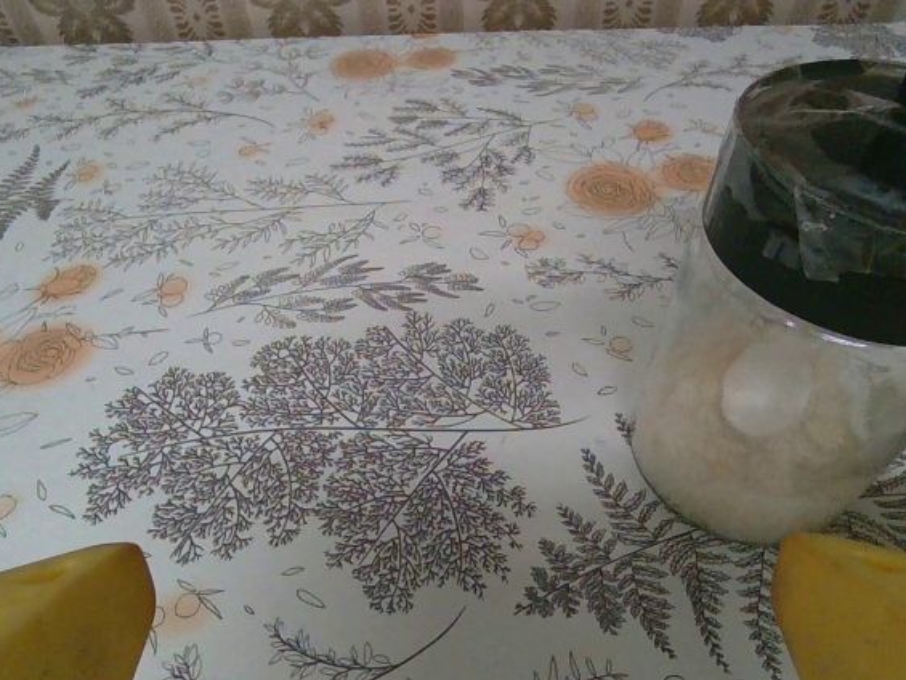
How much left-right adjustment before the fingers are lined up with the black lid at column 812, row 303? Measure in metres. Best guess: 0.064 m to the right.
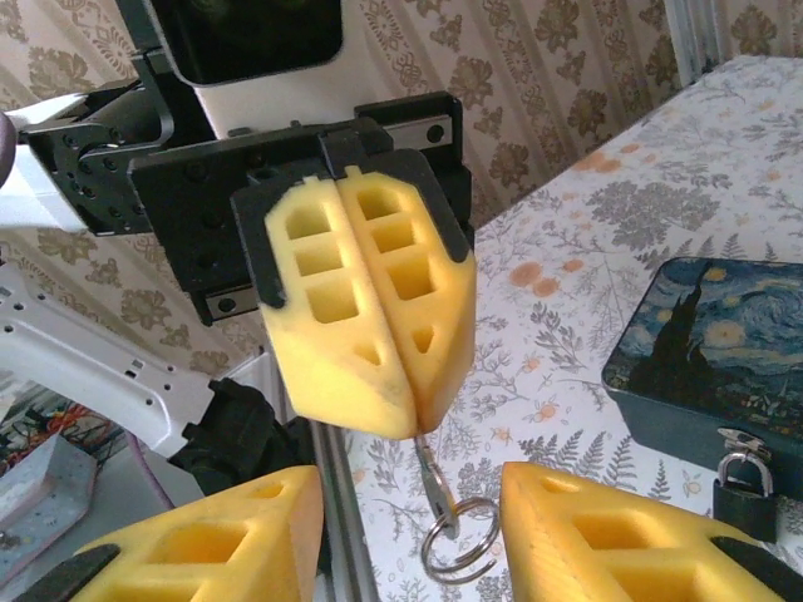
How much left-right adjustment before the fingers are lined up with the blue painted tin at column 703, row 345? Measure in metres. Best guess: 0.191 m to the right.
